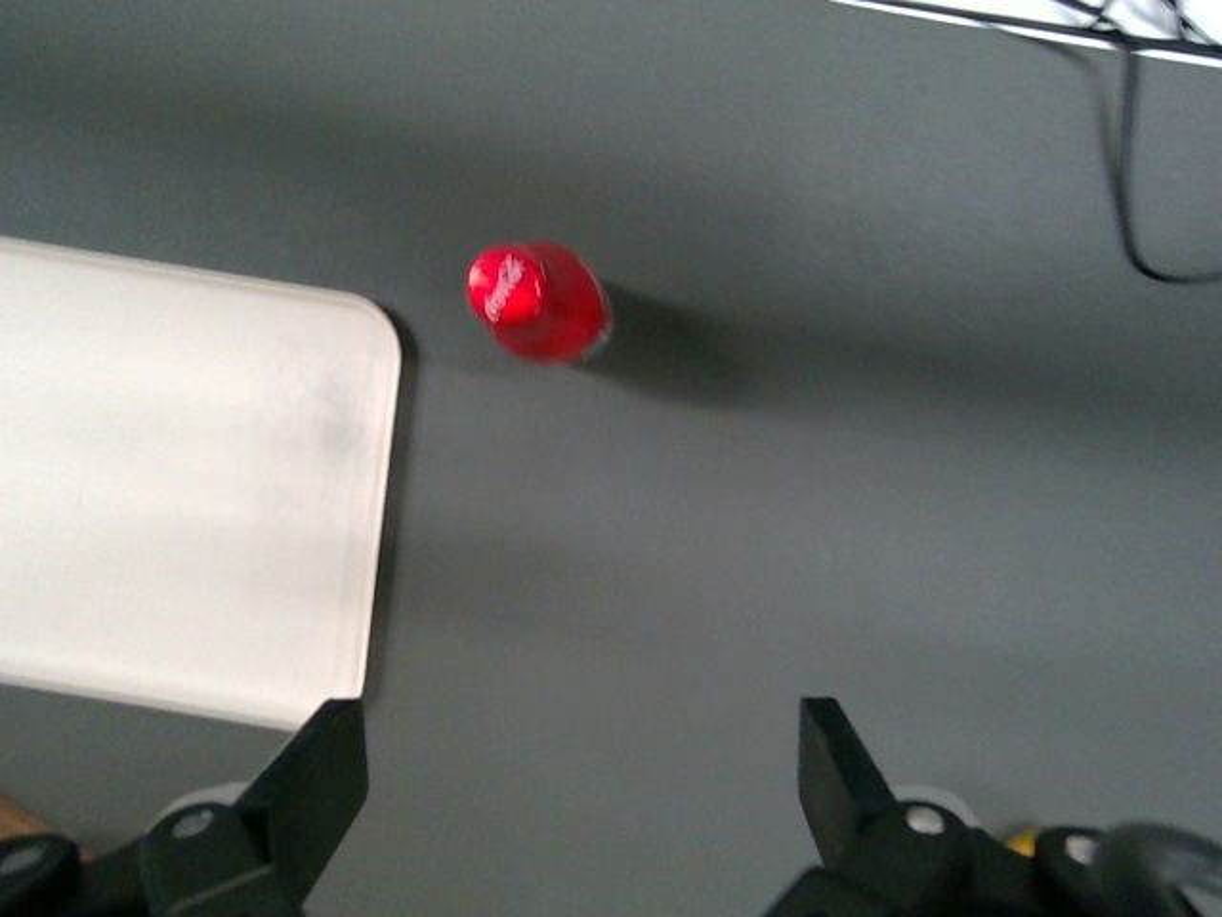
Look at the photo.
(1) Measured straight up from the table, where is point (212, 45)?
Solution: Its height is 0 millimetres.
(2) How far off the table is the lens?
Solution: The camera is at 412 millimetres.
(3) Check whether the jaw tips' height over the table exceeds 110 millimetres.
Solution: yes
